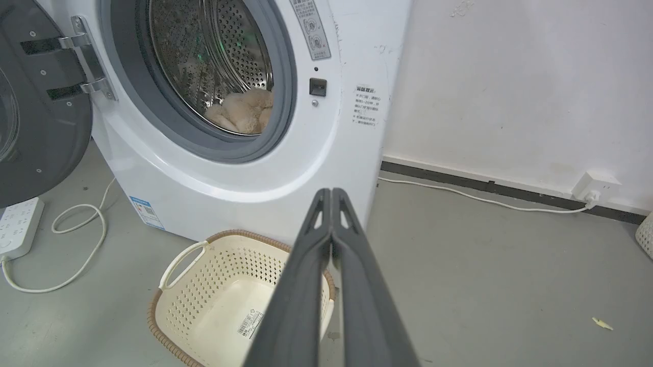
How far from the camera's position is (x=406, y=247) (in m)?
0.735

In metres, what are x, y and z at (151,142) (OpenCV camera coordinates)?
(-0.365, -0.121, 0.524)

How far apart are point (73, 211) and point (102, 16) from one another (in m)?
0.729

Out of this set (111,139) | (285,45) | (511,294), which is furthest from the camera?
(511,294)

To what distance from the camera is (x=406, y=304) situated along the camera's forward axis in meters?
0.615

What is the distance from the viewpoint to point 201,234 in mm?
649

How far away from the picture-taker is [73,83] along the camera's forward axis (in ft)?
1.370

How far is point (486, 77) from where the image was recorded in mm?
680

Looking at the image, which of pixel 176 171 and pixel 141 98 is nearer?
pixel 141 98

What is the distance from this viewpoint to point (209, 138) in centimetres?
51.8

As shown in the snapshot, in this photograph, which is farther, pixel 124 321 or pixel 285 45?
pixel 124 321

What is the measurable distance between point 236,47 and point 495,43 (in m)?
0.669

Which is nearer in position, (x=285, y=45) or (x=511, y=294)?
(x=285, y=45)

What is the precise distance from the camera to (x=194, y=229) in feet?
2.115

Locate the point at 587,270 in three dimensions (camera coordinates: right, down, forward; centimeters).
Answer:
(74.1, 19.9, 67.5)

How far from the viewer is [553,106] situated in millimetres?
666

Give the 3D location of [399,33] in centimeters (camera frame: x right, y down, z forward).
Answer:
(7.8, -17.6, 26.3)

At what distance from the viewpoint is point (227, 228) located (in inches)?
23.16

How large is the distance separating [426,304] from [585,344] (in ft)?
1.190

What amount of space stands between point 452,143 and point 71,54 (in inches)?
36.86

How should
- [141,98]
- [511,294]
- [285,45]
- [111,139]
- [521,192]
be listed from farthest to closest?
[521,192], [511,294], [111,139], [141,98], [285,45]

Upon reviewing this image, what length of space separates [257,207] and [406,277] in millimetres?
433

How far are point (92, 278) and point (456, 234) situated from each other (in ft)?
3.374
